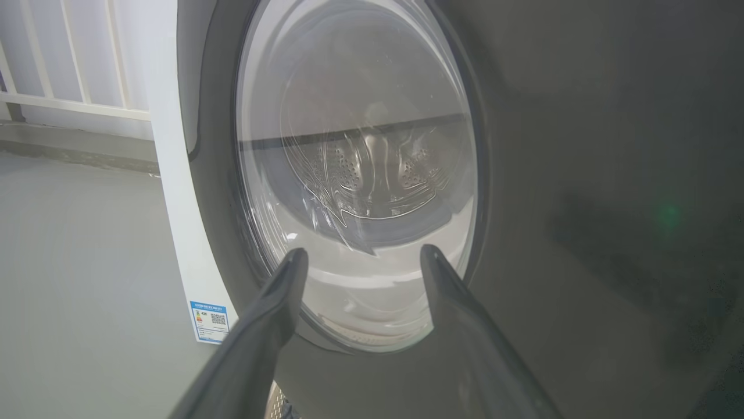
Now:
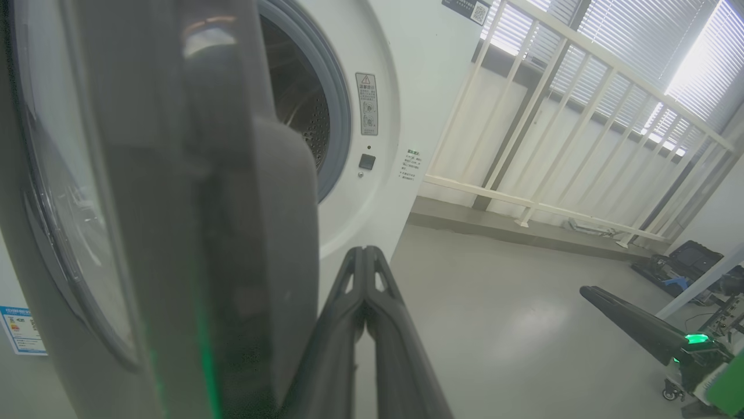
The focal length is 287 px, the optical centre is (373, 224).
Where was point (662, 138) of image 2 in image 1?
out of view
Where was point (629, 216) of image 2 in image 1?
out of view
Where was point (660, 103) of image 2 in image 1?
out of view
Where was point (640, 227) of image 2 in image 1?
out of view
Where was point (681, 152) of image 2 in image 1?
out of view
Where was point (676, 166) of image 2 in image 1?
out of view
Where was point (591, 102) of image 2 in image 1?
out of view
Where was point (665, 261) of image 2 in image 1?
out of view
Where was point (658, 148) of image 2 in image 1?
out of view
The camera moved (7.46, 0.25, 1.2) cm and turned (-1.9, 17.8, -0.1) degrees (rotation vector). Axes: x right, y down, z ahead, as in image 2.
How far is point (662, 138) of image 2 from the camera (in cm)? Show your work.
Same point in image 1: out of view, so can't triangulate
Depth by eye ≈ 178.1 cm
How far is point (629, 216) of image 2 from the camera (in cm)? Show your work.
Same point in image 1: out of view, so can't triangulate
Depth by eye ≈ 207.9 cm
